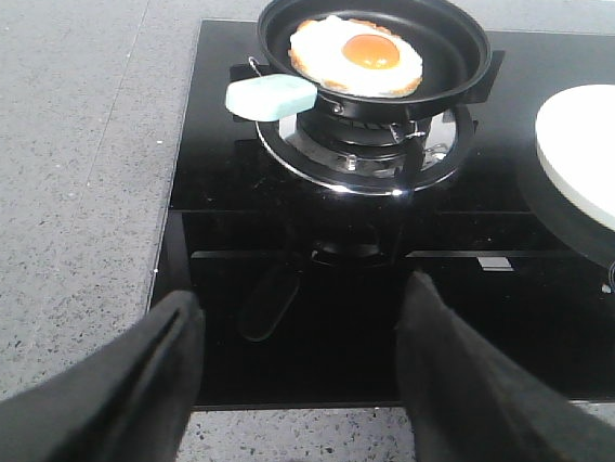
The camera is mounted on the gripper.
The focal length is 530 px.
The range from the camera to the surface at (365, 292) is 33.1 cm.
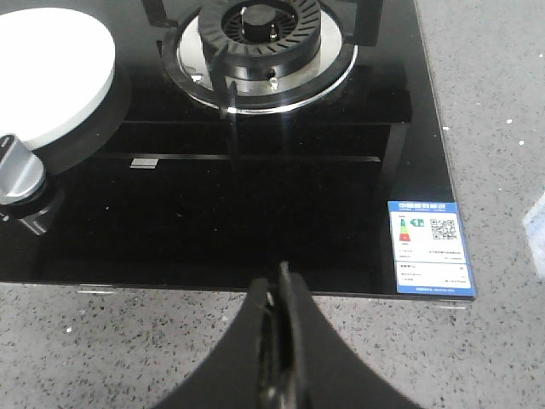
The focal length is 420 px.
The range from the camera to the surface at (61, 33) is 41.2 cm.
